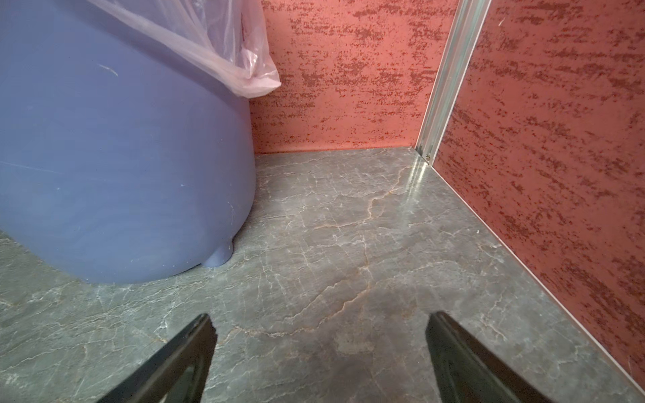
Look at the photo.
Query: What depth would a depth sensor at the camera report for pixel (516, 300)? No need to be exact. Tell me briefly.
Result: 23 centimeters from the camera.
Query: the depth at pixel (437, 297)? No need to be exact. Tell me briefly.
Result: 23 centimeters or so.
Query: What depth does the camera see the blue bin @ (122, 157) at? No need to be exact. Answer in a sentence.
Result: That's 13 centimeters.
Query: What's the range from the camera to pixel (558, 99)? No need to be exact. Tell me briefly.
Result: Looks like 26 centimeters.
Query: pixel (346, 251) further than 15 centimeters from cam
Result: yes
Query: Find out if pixel (114, 217) is farther than 29 centimeters from the camera
Result: no
